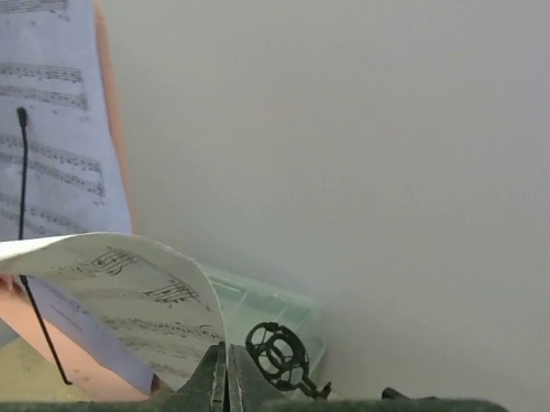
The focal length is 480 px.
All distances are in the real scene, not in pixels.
Can you measure the spot at <353, 81> to the spot at <538, 133>? 23.4 centimeters.
Say whether the spot at <298, 23> is located less than 36 centimeters from the camera that shot this. Return a boolean. False
Determine whether the spot at <35, 390> is located at a distance greater than 180 centimeters from the camera. Return a boolean. False
Which is at less depth: the spot at <353, 81> or the spot at <146, 154>? The spot at <353, 81>.
